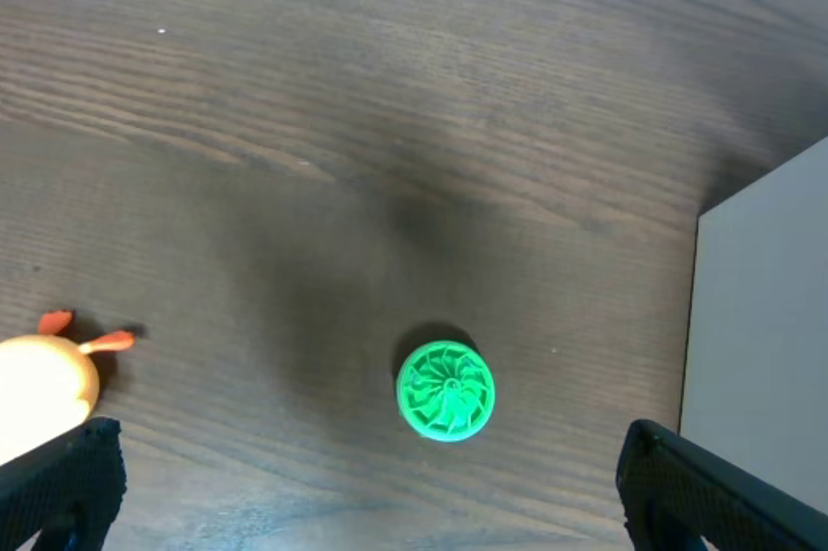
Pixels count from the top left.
1. From the camera's view, does the yellow duck toy sit to the right or to the left of the green ball?
Left
2. Is the green ball narrow enough to fit between gripper fingers opened all the way to 30 mm? Reply YES or NO.
NO
